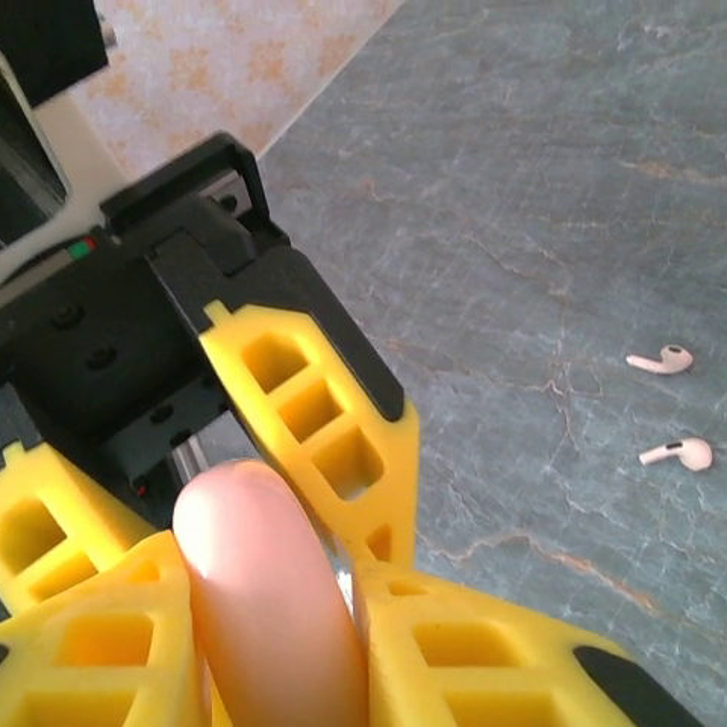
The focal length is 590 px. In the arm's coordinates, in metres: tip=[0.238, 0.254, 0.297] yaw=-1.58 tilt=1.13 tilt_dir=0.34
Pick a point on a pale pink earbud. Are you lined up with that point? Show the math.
Pale pink earbud: at (674, 359)
Going straight down, the gripper lands at: (291, 581)
Error right in the picture ≈ 0.069 m
Error up in the picture ≈ 0.153 m
Picture right, in the arm's axes = (cos(yaw), sin(yaw)) = (cos(-1.58), sin(-1.58)) = (-0.009, -1.000)
Picture up, in the arm's axes = (-sin(yaw), cos(yaw)) = (1.000, -0.009)
Move = error right × picture right + error up × picture up = 0.069 × (-0.009, -1.000) + 0.153 × (1.000, -0.009) = (0.152, -0.070) m
New position = tip + move = (0.238, 0.254) + (0.152, -0.070) = (0.390, 0.184) m
Length of the move = √(0.152² + (-0.070)²) = 0.167 m
Lined up (within 0.02 m)? 0.167 ≥ 0.02, so no
